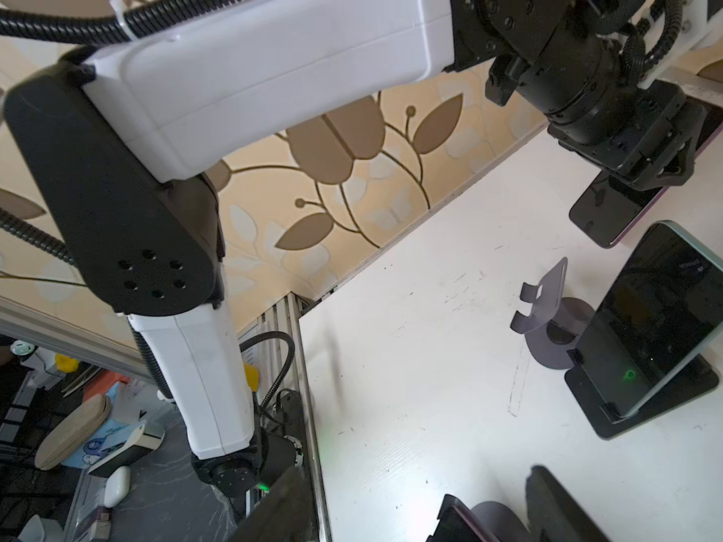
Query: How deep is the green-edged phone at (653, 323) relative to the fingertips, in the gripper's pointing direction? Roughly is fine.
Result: That'd be 14 cm.
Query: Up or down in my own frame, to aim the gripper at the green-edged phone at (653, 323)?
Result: It's down in the gripper's frame.
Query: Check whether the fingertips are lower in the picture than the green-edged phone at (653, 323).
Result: Yes.
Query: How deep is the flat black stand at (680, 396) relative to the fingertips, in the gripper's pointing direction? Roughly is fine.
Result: That'd be 17 cm.
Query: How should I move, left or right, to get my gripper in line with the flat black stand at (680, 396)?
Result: The flat black stand at (680, 396)? right.
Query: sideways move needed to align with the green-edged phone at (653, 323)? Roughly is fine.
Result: Probably 17 cm to the right.
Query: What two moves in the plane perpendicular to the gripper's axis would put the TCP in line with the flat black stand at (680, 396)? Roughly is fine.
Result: Move 24 cm to the right and 13 cm down.
